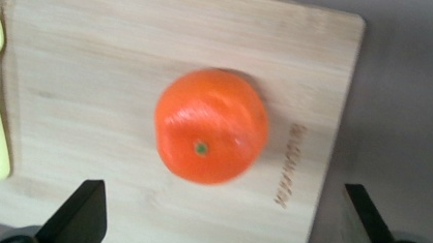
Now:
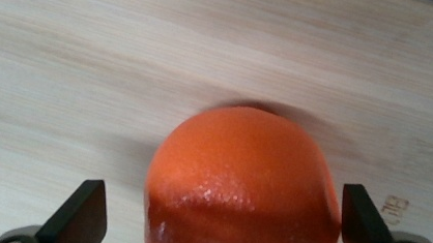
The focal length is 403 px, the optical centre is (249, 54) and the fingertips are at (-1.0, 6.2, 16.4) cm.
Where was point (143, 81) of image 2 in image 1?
[140, 63]
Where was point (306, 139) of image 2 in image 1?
[237, 81]
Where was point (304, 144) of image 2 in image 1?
[236, 83]
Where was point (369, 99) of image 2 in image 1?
[270, 62]
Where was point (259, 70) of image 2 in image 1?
[205, 50]
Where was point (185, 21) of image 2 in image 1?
[162, 25]
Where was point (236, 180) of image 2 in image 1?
[202, 102]
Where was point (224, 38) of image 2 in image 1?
[184, 33]
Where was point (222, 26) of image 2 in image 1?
[183, 26]
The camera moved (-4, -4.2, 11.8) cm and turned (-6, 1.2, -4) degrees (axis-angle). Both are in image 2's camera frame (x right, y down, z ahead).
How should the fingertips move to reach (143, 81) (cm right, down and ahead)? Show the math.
Same point in image 1: (140, 63)
Lens distortion: small
Without the rotation = (140, 63) rotated by (6, -1.2, 4) degrees = (132, 13)
Parallax in y = 13 − 81 = -68 px
Pixels from centre = 13 − 54 = -41 px
Depth = (focal length × move down − pixels from centre × move ahead) ÷ parallax = (403 × (-4.2) − (-41) × 11.8) ÷ (-68) = (-1692.6 − (-483.8)) ÷ (-68) = -1208.8 ÷ (-68) = 17.8 cm
Right of the camera = (x − centre x) × depth ÷ focal length = (143 − 249) × 17.8 ÷ 403 = -4.7 cm
Down from the camera = (y − centre y) × depth ÷ focal length = (81 − 54) × 17.8 ÷ 403 = 1.2 cm
Offset = (right, down, depth) − fingertips = (-4.7, 1.2, 17.8) − (-1.0, 6.2, 16.4) = (-3.7, -5.0, 1.4) cm
Would closing now pinch that exact spot? no
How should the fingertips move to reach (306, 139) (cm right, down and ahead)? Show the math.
Same point in image 1: (237, 81)
Lens distortion: small
Without the rotation = (237, 81) rotated by (6, -1.2, 4) degrees = (228, 38)
Parallax in y = 38 − 139 = -101 px
Pixels from centre = 38 − 54 = -16 px
Depth = (focal length × move down − pixels from centre × move ahead) ÷ parallax = (403 × (-4.2) − (-16) × 11.8) ÷ (-101) = (-1692.6 − (-188.8)) ÷ (-101) = -1503.8 ÷ (-101) = 14.9 cm
Right of the camera = (x − centre x) × depth ÷ focal length = (306 − 249) × 14.9 ÷ 403 = 2.1 cm
Down from the camera = (y − centre y) × depth ÷ focal length = (139 − 54) × 14.9 ÷ 403 = 3.1 cm
Offset = (right, down, depth) − fingertips = (2.1, 3.1, 14.9) − (-1.0, 6.2, 16.4) = (3.1, -3.1, -1.5) cm
Would closing now pinch that exact spot? no
